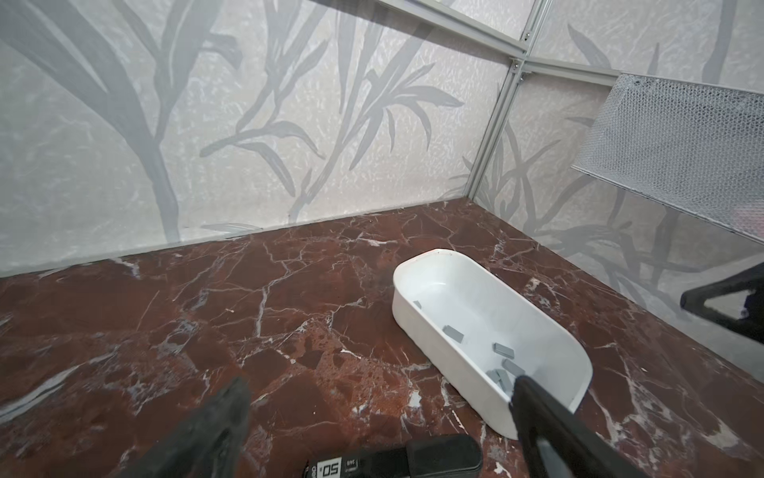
### Give me the side offset to the white tray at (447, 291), measured from the fingertips.
1. 0.12 metres to the right
2. 0.12 metres to the left
1

### how far till the fingertips are even with the white tray
1. 0.32 metres
2. 0.49 metres
3. 0.14 metres
4. 0.21 metres
1

